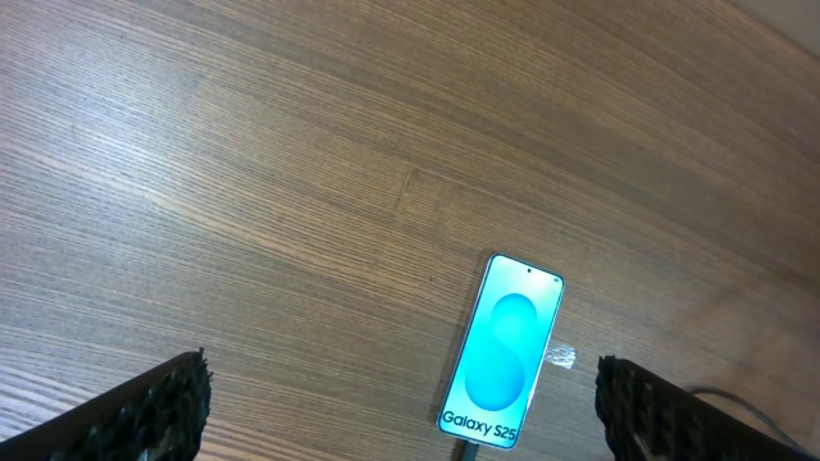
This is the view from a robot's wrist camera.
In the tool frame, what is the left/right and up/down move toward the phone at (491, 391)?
Move the gripper 6.4 centimeters right and 18.5 centimeters down.
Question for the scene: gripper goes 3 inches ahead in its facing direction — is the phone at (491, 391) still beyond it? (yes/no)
Yes
